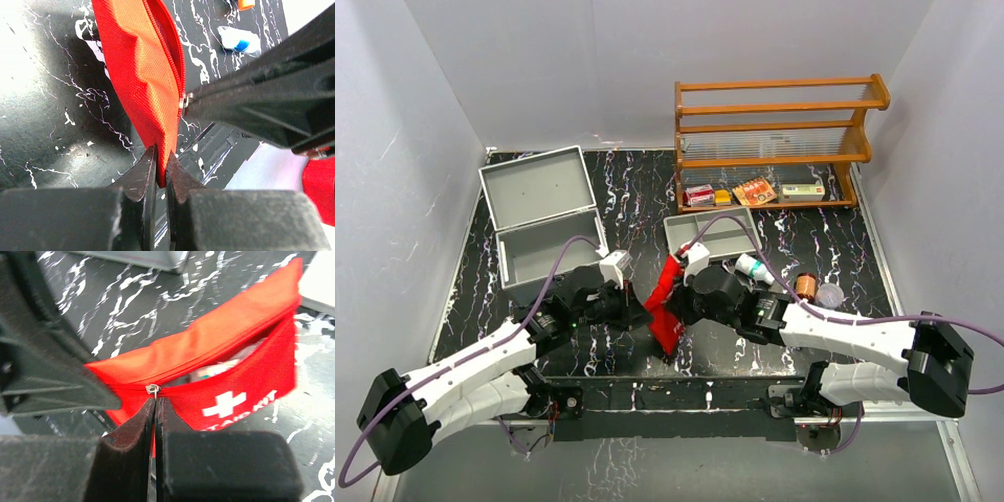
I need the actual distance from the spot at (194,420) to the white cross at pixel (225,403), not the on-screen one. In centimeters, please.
I'd say 2.8 cm.
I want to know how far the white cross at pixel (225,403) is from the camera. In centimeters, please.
I'd estimate 16.0 cm.
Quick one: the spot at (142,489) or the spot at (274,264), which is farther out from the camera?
The spot at (274,264), by depth.
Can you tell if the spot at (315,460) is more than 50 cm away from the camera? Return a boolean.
False
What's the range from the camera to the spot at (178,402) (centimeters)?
Somewhere near 15.1 cm.
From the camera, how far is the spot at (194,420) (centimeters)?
I'd say 16.5 cm.
